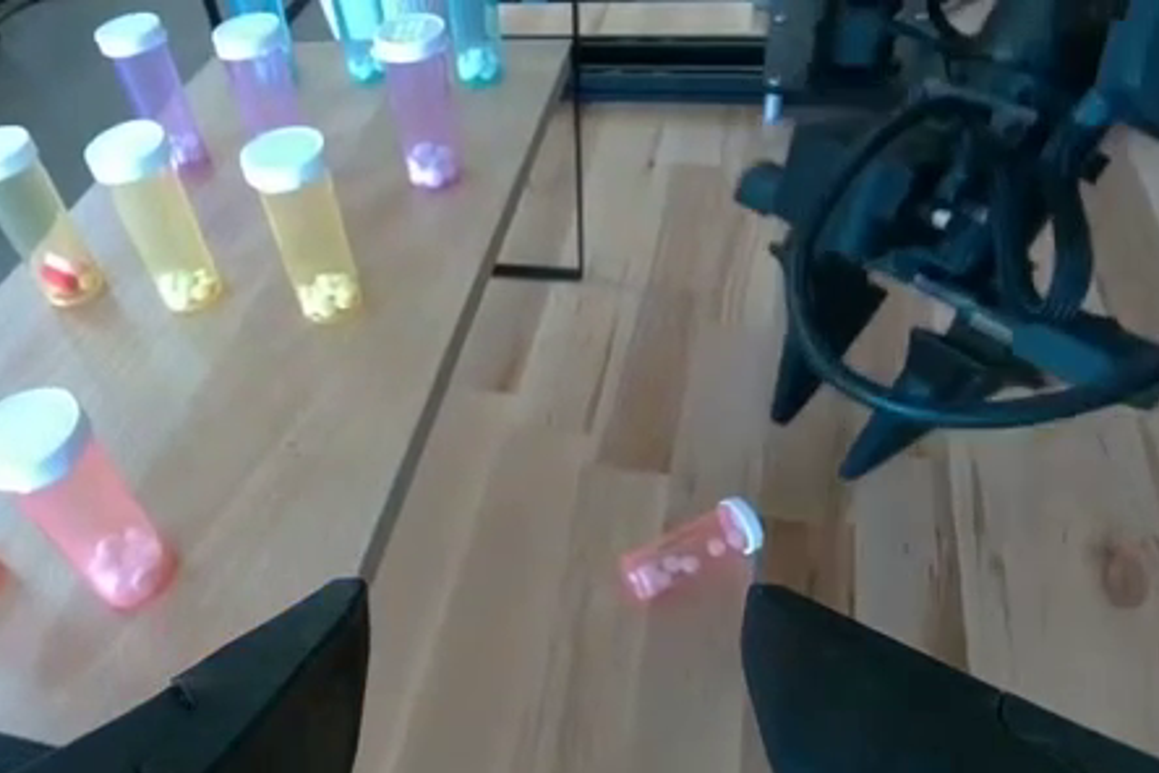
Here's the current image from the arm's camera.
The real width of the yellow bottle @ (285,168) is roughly 22 mm.
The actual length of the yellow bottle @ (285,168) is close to 65 mm.
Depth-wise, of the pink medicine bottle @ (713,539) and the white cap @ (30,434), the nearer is the white cap.
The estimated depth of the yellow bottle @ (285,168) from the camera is 258 mm.
